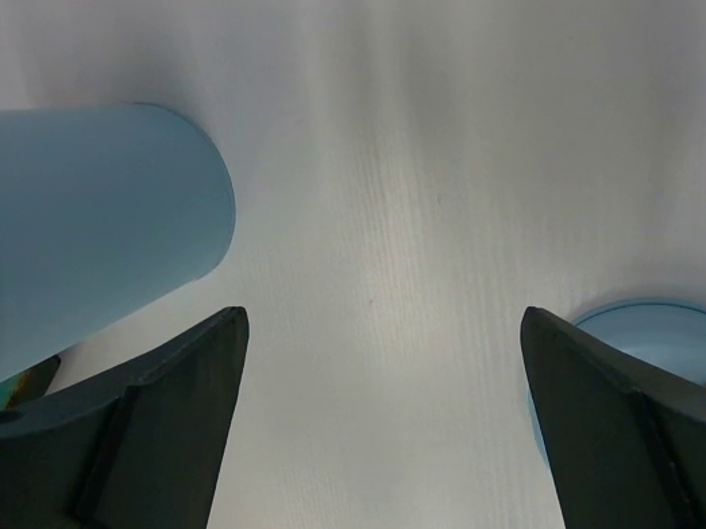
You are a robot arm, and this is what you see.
At what distance from the camera does the surface at (x=278, y=2) appear?
I'd estimate 24.5 cm.

Measure the surface at (x=450, y=250) to the surface at (x=220, y=495), straight line.
Close to 24.7 cm.

Say the depth of the surface at (x=450, y=250).
The depth is 25.2 cm.

I want to know how far the surface at (x=146, y=100) is from the camera.
I'd estimate 29.1 cm.

Order the surface at (x=89, y=266) and the surface at (x=487, y=221) by distance to the camera: which is closest?
That's the surface at (x=89, y=266).

What's the straight distance from the surface at (x=278, y=2) over to the surface at (x=146, y=100)?
~9.6 cm

please estimate depth for the surface at (x=429, y=73)
22.9 cm or so.

I'd like the distance from the camera to the surface at (x=220, y=495).
That's 37.3 cm.

